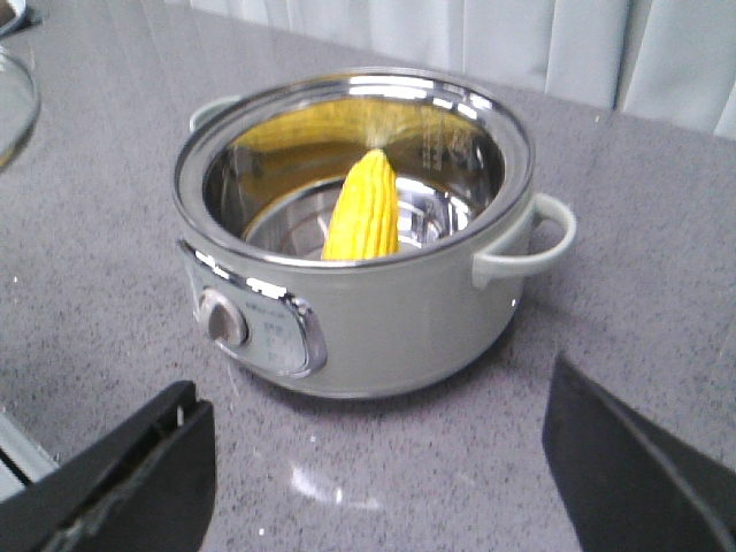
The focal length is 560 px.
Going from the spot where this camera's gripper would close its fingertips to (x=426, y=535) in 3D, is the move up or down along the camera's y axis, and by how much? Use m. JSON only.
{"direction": "down", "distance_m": 0.123}

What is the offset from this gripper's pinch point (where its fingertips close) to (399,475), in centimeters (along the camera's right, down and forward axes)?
(1.9, 9.9, 23.4)

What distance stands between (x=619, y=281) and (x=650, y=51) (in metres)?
0.296

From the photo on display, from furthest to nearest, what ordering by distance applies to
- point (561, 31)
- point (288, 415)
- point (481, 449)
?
point (561, 31) → point (288, 415) → point (481, 449)

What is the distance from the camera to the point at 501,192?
337mm

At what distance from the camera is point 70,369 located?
432 millimetres

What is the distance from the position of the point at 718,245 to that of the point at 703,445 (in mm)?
207

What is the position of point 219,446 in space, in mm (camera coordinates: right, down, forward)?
(-96, 121, 375)

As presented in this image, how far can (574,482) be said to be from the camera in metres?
0.102

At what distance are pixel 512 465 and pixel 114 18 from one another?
1041 mm

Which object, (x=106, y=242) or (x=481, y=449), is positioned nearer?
(x=481, y=449)

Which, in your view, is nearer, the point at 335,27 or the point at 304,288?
the point at 304,288

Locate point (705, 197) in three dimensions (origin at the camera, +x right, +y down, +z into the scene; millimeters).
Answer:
(322, -62, 539)

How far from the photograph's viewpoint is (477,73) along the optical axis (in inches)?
29.51

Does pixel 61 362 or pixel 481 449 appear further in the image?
pixel 61 362

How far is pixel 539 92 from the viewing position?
0.712 metres

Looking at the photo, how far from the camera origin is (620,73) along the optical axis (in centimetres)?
64.4

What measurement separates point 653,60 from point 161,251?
545mm

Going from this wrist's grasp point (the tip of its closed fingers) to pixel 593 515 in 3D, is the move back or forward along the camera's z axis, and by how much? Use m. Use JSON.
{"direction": "back", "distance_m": 0.022}

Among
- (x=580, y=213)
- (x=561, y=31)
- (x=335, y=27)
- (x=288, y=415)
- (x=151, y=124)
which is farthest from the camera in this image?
(x=335, y=27)

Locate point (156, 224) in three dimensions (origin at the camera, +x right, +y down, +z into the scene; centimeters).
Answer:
(-20.4, -3.7, 56.0)

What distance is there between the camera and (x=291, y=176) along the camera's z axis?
0.474 meters

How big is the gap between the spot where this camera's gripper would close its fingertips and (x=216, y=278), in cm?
22.9

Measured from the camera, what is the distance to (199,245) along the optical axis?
1.102ft

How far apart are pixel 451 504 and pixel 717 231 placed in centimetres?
35.1

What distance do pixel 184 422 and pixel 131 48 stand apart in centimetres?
96.3

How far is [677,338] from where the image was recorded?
0.416 metres
